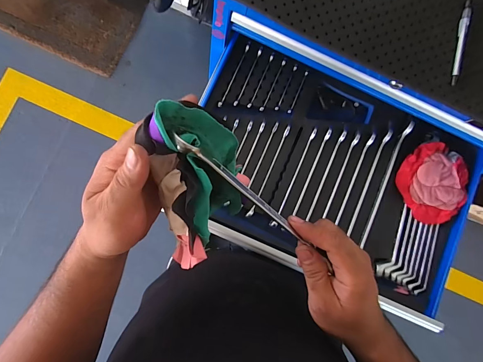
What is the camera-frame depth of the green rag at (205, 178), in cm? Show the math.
Opposite edges: (174, 100), (205, 245)
Physical size across the view: about 12.4 cm
Size in the image = sqrt((205 - 174)^2 + (245 - 100)^2) = 148 px
Focal length: about 300 px
Depth = focal length * physical size / size in the image = 300 * 12.4 / 148 = 25.1 cm
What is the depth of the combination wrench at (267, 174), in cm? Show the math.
Opposite edges: (289, 124), (249, 215)
Physical size across the view: about 19.8 cm
Size in the image = sqrt((289 - 249)^2 + (215 - 124)^2) = 99 px
Depth = focal length * physical size / size in the image = 300 * 19.8 / 99 = 60.0 cm
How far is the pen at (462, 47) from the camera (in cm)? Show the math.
Opposite edges: (469, 0), (451, 86)
Physical size across the view: about 14.2 cm
Size in the image = sqrt((469 - 451)^2 + (86 - 0)^2) = 88 px
Depth = focal length * physical size / size in the image = 300 * 14.2 / 88 = 48.4 cm
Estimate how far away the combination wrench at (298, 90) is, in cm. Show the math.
Opposite edges: (307, 71), (288, 113)
Physical size across the view: about 9.6 cm
Size in the image = sqrt((307 - 288)^2 + (113 - 71)^2) = 46 px
Depth = focal length * physical size / size in the image = 300 * 9.6 / 46 = 62.6 cm
